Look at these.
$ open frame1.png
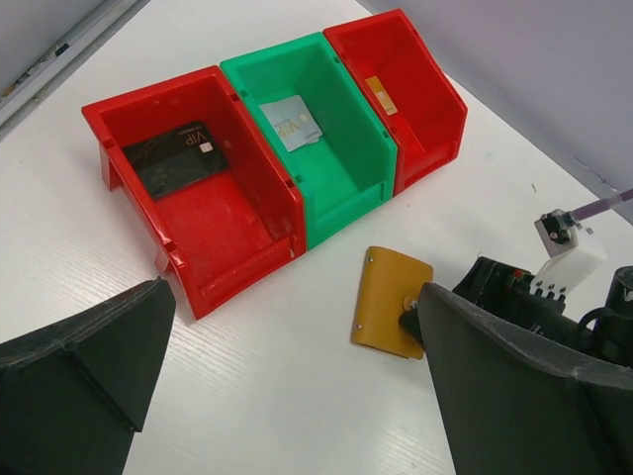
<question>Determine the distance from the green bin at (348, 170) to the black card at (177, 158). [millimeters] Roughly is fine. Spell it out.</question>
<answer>one hundred eighty-four millimetres</answer>
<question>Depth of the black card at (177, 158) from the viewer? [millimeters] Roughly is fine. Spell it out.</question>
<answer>four hundred millimetres</answer>
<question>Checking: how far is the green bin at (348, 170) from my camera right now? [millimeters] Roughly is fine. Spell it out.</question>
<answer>four hundred eighty-one millimetres</answer>
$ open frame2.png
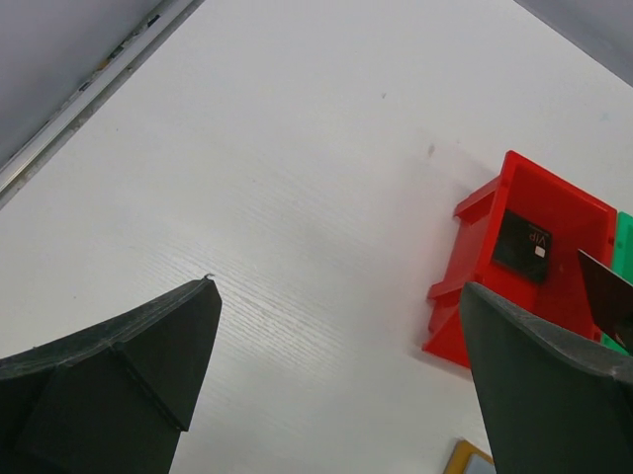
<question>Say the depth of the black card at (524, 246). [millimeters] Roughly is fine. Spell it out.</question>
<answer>four hundred one millimetres</answer>
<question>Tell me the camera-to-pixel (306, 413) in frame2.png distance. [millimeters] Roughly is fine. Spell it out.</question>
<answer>three hundred thirty millimetres</answer>
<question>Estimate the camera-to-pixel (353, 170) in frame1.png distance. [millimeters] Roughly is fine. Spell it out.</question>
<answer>four hundred seventy-five millimetres</answer>
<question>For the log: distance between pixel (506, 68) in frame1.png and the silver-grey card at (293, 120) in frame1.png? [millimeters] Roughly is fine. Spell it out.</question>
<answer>three hundred forty-five millimetres</answer>
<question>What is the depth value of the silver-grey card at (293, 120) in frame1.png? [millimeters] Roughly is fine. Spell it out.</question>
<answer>four hundred seventy millimetres</answer>
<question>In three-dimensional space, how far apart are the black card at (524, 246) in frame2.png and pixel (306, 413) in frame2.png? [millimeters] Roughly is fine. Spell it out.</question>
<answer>two hundred fifty-five millimetres</answer>
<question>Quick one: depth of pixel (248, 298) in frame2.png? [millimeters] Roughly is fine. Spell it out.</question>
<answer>three hundred forty-seven millimetres</answer>
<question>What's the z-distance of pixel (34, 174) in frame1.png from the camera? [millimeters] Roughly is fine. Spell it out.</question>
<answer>three hundred fifty-five millimetres</answer>
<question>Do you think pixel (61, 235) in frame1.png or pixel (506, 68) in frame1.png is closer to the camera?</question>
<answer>pixel (61, 235) in frame1.png</answer>
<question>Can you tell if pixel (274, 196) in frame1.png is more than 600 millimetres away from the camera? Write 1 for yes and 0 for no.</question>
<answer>0</answer>
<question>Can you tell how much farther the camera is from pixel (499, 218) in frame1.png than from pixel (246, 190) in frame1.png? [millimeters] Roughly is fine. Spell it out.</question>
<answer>one hundred forty-nine millimetres</answer>
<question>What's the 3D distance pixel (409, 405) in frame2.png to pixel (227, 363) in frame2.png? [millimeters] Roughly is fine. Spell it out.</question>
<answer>one hundred fifty-two millimetres</answer>
